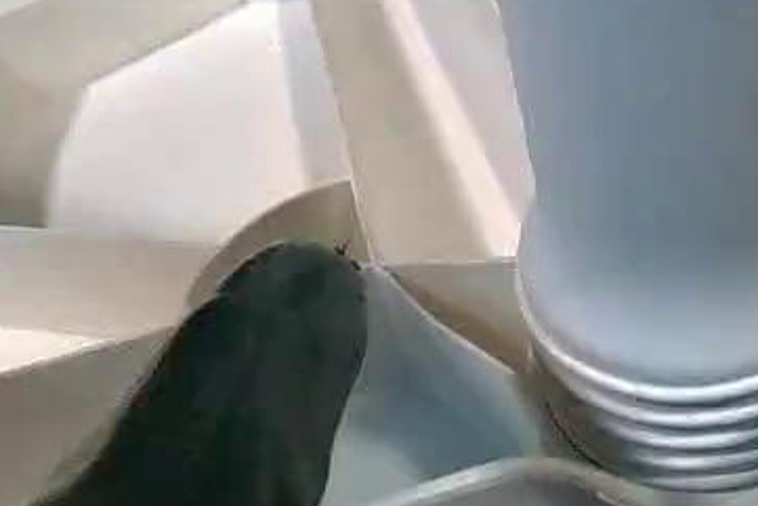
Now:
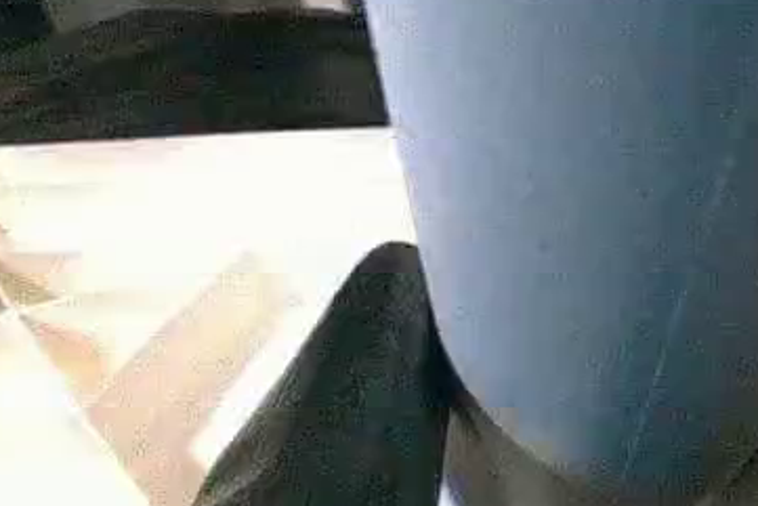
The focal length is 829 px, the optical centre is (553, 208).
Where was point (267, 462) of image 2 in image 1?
on the gripper
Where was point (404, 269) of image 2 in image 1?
on the gripper
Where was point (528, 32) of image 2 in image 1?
moved
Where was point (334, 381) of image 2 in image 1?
on the gripper
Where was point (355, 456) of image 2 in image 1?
on the gripper
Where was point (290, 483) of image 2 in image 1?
on the gripper
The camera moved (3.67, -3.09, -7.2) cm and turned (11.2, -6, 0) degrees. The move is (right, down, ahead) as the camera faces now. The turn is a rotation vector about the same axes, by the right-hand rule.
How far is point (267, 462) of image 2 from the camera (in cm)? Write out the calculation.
In image 1: it moves with the camera, so can't triangulate
Depth ≈ 6.4 cm
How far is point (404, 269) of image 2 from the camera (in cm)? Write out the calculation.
In image 1: it moves with the camera, so can't triangulate
Depth ≈ 8.9 cm
